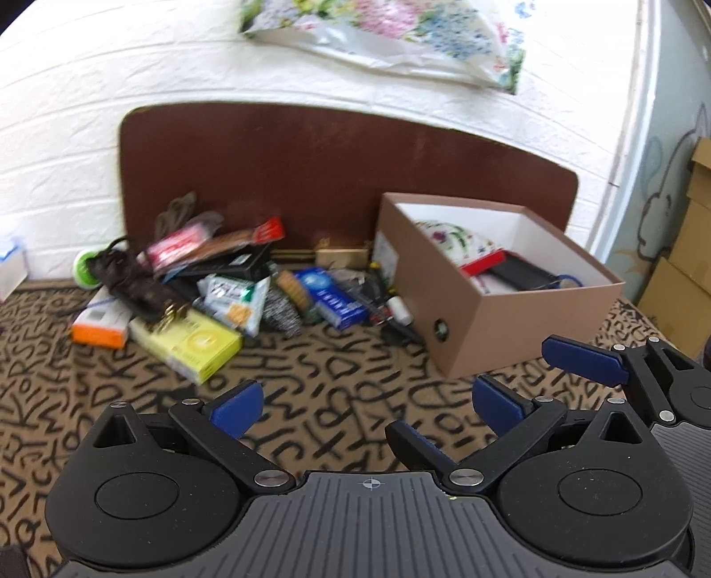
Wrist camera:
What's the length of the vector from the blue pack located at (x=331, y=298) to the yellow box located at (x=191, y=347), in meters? 0.181 meters.
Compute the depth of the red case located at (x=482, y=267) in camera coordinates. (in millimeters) 439 millimeters.
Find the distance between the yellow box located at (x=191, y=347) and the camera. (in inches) 11.6 inches.
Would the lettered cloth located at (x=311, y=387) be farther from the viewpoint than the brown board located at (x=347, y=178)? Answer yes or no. No.
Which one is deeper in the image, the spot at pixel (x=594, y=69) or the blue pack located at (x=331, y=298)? The spot at pixel (x=594, y=69).
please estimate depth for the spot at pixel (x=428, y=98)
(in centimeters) 45.8 centimeters.
